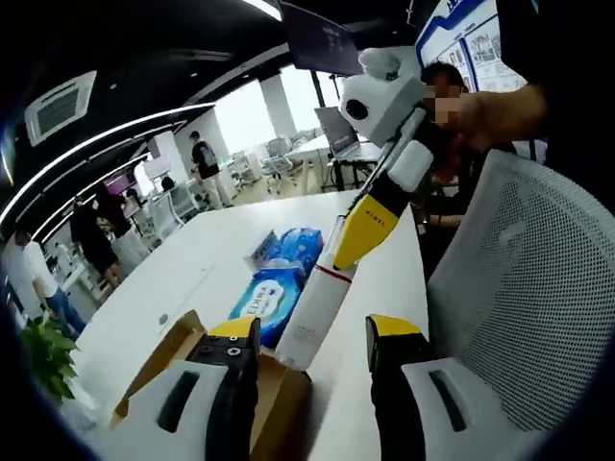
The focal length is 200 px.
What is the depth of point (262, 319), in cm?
31.4
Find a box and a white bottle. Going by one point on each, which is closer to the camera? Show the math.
Box: at (284, 386), depth ≈ 16.7 cm
White bottle: at (328, 285), depth ≈ 13.2 cm
Comparison: 13.2 < 16.7
Answer: white bottle
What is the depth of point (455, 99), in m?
0.122
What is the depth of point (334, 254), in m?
0.134
